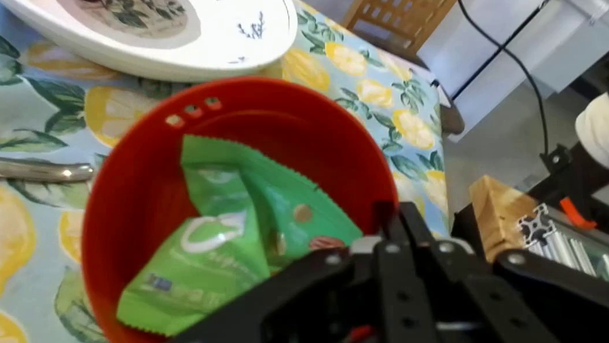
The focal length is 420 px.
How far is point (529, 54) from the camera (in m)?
1.86
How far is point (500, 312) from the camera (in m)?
0.09
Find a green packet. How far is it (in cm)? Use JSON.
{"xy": [268, 219], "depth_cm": 17.3}
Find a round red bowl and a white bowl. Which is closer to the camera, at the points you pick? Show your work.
Round red bowl: pixel (268, 114), depth ≈ 19.0 cm
White bowl: pixel (168, 25), depth ≈ 46.9 cm
Comparison: 19.0 < 46.9
Answer: round red bowl
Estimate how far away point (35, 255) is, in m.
0.27
